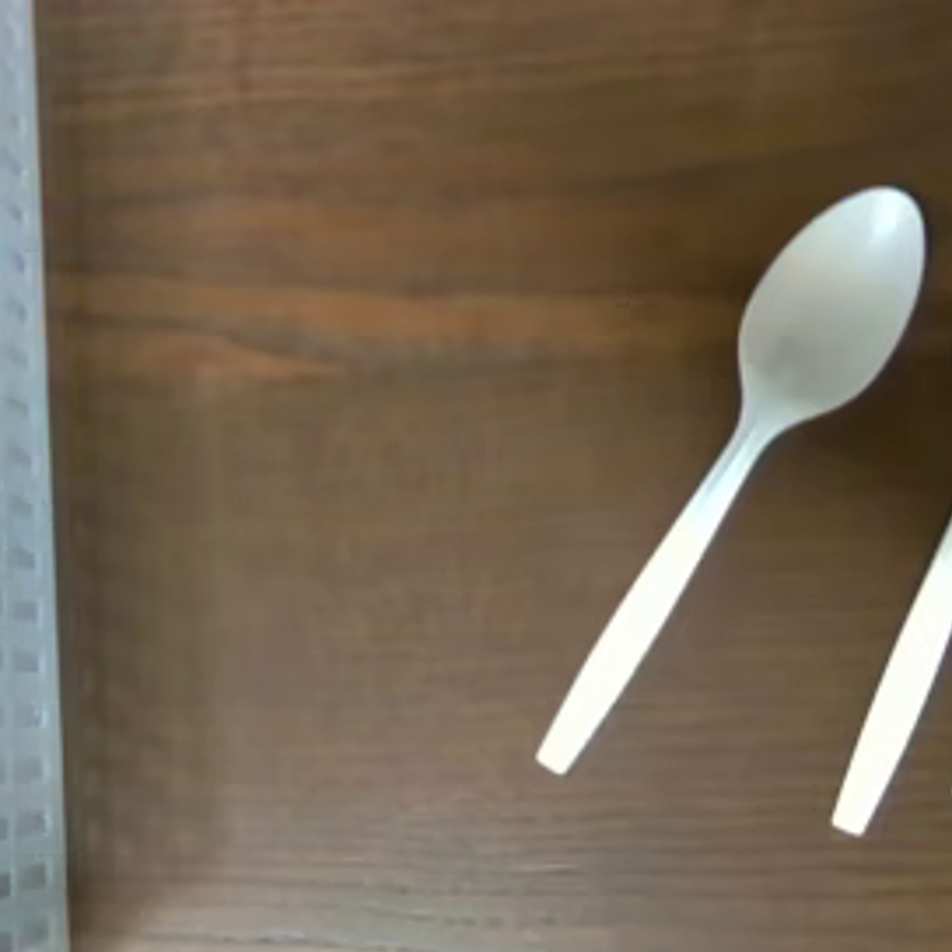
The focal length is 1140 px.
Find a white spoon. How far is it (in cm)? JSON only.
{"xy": [831, 302], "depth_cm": 28.4}
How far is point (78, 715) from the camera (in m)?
0.306
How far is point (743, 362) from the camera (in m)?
0.293
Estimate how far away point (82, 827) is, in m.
0.303
